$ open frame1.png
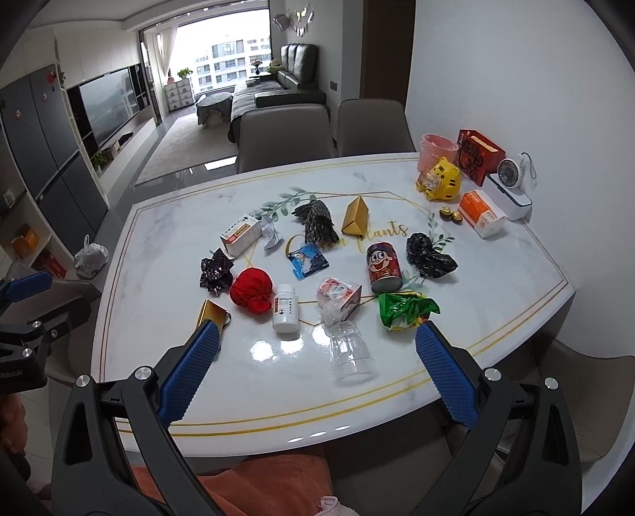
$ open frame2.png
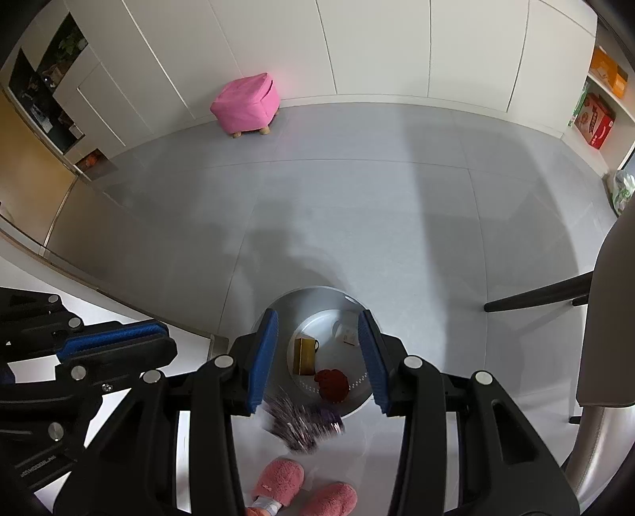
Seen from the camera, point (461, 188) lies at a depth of 69.2 cm.
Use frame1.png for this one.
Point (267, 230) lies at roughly 54.4 cm from the camera.
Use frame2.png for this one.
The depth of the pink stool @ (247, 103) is 82.6 cm.
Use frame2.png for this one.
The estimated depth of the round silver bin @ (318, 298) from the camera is 46.7 cm.
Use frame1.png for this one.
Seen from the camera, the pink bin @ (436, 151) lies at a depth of 65.2 cm.
